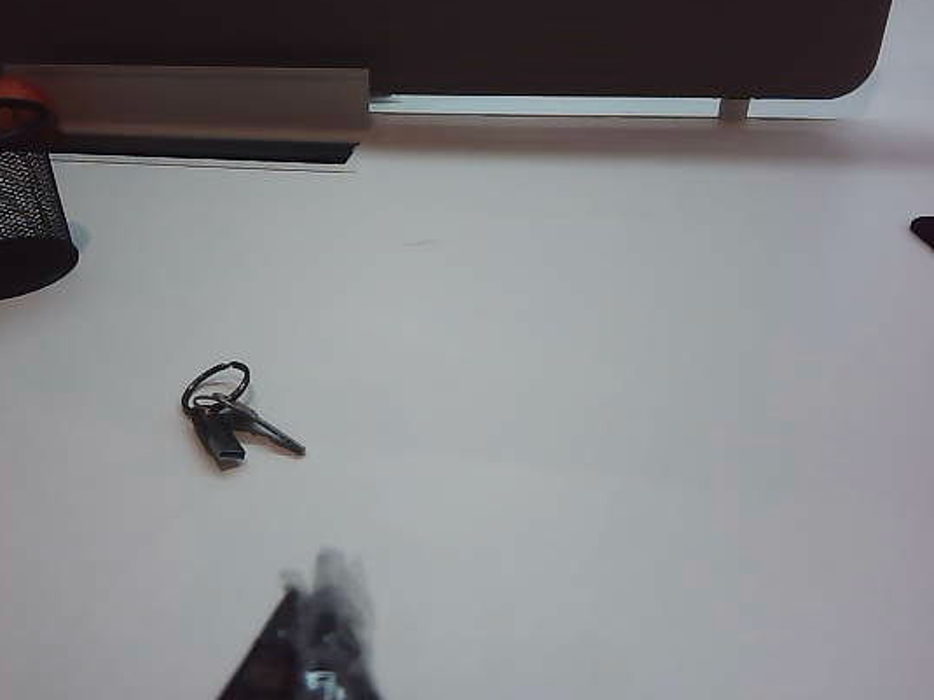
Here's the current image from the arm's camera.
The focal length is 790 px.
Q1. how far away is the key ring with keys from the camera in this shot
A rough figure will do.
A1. about 0.38 m

